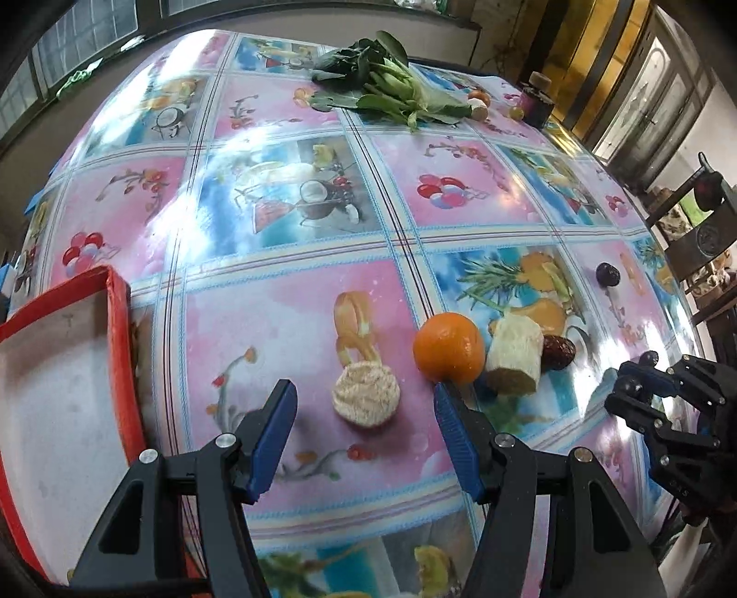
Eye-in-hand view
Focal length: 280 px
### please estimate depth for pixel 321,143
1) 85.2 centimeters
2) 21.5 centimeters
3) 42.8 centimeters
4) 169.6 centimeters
2) 21.5 centimeters

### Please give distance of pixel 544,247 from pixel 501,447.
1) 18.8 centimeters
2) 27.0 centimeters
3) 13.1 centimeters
1) 18.8 centimeters

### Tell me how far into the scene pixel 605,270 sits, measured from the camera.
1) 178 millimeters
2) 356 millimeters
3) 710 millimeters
1) 178 millimeters

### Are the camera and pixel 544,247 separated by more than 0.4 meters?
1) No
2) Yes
1) No

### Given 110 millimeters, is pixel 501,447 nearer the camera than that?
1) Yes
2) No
1) Yes

